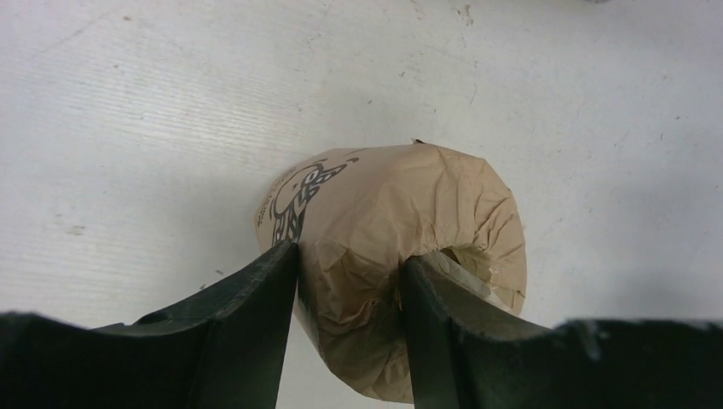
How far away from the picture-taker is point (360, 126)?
272 millimetres

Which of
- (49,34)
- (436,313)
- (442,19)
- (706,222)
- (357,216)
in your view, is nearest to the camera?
(436,313)

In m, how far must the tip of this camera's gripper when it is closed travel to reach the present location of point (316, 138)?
0.134

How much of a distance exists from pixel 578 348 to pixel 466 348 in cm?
2.5

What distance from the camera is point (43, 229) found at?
0.711ft

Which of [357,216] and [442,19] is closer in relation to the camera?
[357,216]

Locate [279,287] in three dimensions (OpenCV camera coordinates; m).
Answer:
(-0.025, 0.025, 0.116)

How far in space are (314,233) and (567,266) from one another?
1.032 ft

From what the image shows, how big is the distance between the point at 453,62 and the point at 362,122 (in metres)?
0.090

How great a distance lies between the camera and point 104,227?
0.227 metres

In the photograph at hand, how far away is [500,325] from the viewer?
0.070 meters

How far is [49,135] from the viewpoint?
212 mm

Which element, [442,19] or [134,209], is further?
[442,19]

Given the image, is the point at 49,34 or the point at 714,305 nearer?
the point at 49,34

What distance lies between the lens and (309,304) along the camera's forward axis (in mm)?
128

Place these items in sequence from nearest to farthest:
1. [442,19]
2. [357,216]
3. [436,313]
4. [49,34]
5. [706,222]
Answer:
[436,313], [357,216], [49,34], [442,19], [706,222]

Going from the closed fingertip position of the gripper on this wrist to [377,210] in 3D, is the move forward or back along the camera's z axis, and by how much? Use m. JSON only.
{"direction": "back", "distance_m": 0.027}

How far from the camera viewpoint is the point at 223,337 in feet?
0.233

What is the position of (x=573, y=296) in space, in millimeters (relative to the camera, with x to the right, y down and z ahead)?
(211, 87, 361)

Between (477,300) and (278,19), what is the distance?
231 millimetres

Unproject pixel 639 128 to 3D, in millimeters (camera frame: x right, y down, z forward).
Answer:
(279, -81, 364)

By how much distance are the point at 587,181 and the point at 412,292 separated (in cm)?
32.1

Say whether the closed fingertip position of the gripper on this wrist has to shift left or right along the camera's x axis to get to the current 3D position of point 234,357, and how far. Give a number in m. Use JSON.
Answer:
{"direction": "left", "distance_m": 0.021}

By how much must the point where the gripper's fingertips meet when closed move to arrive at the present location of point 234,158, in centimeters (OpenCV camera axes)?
(-7.9, -5.0, 9.7)

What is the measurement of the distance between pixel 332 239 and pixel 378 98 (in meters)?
0.180

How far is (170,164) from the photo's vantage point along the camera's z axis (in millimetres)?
234

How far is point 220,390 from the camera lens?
0.070 metres
